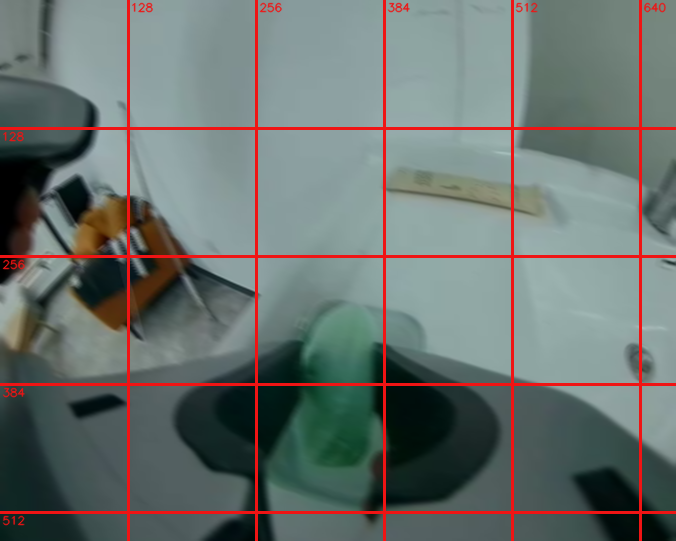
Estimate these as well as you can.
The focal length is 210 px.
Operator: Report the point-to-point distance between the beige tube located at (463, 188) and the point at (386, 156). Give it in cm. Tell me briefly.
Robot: It comes to 12.8 centimeters.
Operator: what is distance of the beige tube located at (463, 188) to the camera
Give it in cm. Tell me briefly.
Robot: Approximately 22.8 centimeters.
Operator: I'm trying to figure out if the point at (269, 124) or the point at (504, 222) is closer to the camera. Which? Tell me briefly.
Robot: The point at (504, 222) is nearer the lens.
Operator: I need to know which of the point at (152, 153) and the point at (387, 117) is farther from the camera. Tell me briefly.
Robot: That's the point at (152, 153).
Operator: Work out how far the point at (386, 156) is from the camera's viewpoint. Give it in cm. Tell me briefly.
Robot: I'd say 29.1 centimeters.
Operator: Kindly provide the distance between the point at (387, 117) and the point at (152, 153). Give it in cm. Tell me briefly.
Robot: Just about 94.1 centimeters.
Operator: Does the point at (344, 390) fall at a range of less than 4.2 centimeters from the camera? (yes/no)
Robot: No.
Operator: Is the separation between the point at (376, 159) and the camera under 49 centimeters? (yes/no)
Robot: Yes.
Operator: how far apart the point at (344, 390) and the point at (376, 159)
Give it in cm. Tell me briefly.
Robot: Approximately 31.3 centimeters.
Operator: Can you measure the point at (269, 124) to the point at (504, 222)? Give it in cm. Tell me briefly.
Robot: 44.1 centimeters or so.
